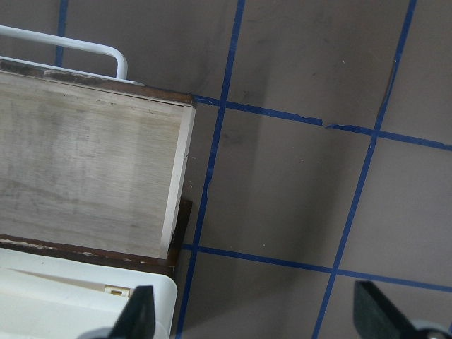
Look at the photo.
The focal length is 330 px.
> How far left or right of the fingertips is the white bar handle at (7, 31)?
left: 23.3 centimetres
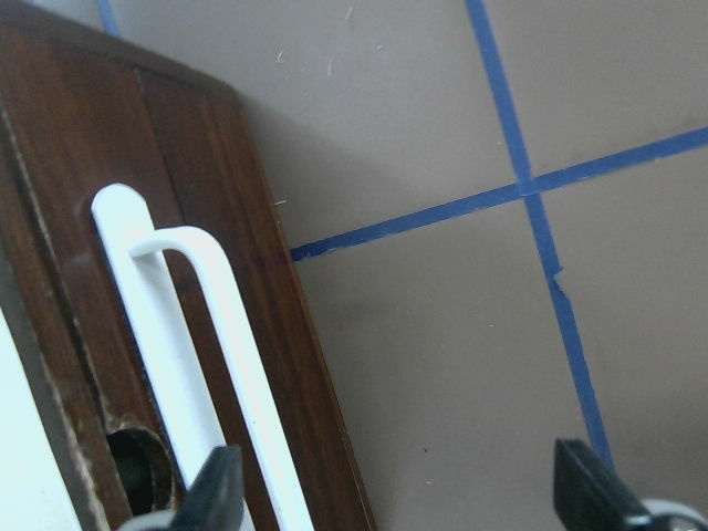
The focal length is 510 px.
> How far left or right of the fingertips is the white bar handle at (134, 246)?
left: 9.3 centimetres
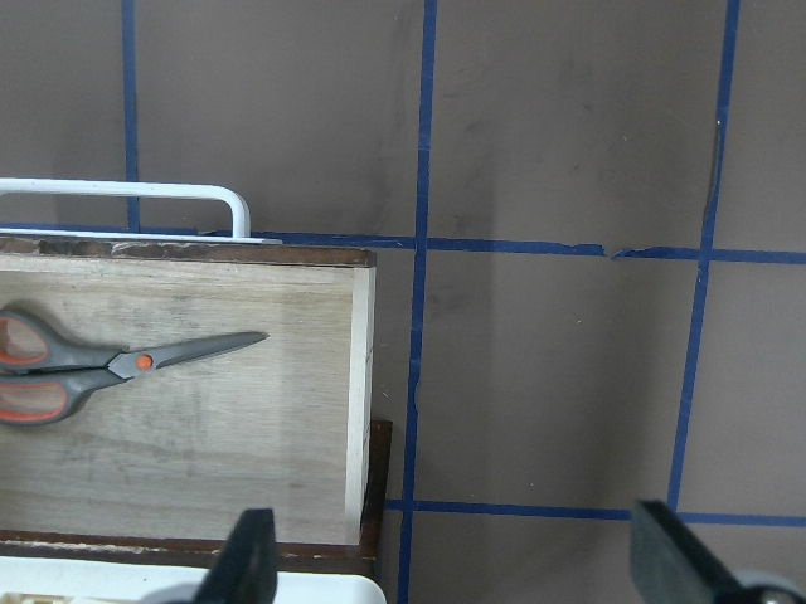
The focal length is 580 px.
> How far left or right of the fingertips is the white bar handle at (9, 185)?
left: 24.9 centimetres
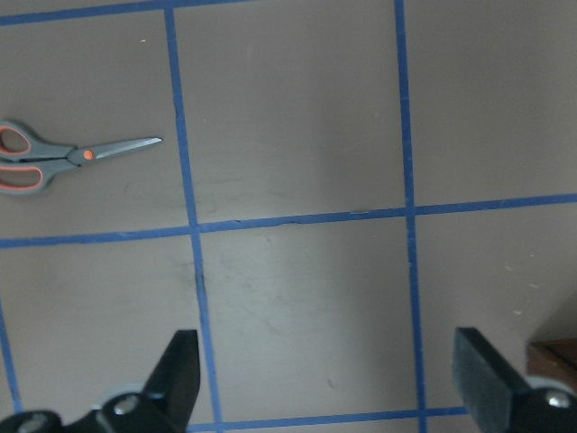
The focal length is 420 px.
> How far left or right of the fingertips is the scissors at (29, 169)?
left: 29.2 centimetres
